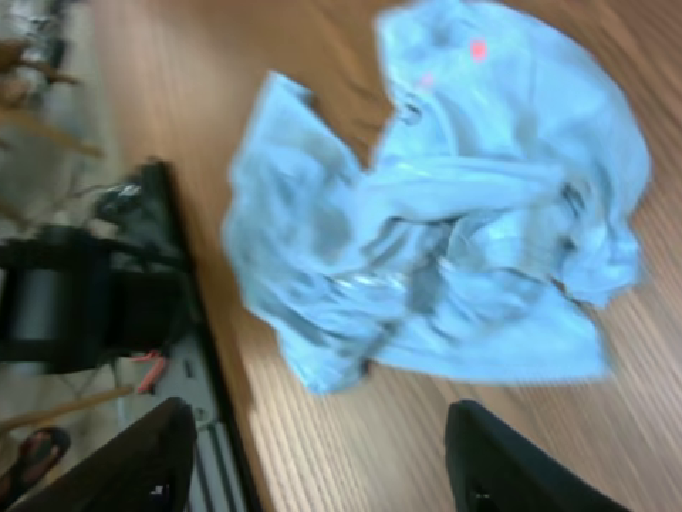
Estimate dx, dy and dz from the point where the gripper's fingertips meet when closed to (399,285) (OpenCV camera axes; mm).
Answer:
(43, -16, 207)

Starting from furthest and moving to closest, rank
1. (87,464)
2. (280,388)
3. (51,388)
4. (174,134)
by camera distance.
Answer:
(51,388), (174,134), (280,388), (87,464)

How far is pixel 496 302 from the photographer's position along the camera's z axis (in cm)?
29.9

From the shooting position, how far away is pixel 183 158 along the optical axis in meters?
0.438

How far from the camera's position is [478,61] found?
29.6 centimetres

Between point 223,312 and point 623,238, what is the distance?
0.958ft

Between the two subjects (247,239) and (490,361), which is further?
(247,239)

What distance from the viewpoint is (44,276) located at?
25.0cm

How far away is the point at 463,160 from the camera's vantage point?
275 millimetres

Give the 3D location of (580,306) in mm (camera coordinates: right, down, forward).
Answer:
(142, 30, 280)

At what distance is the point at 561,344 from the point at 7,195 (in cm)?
243.5

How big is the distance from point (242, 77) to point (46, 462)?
122.8 cm

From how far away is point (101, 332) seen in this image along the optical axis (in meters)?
0.278

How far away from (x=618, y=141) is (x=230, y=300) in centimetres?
29.6

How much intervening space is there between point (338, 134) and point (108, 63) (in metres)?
0.329

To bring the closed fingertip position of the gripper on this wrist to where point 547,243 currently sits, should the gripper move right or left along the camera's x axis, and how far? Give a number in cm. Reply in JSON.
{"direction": "right", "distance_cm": 12.5}

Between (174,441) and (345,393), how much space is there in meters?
0.259

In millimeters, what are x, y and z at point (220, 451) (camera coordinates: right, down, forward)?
(-90, 147, 341)

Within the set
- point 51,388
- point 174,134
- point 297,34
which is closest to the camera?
point 297,34

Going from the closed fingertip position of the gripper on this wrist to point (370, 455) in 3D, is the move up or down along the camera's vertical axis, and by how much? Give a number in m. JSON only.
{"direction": "down", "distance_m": 0.102}

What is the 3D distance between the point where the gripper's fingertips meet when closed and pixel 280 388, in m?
0.269

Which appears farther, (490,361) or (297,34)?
(297,34)

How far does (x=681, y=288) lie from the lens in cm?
26.2

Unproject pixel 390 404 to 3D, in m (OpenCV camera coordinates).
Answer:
(0.033, 0.101, 0.316)

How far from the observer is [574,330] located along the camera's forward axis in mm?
278

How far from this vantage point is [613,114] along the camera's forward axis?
0.266 metres

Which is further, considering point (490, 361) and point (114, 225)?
point (114, 225)
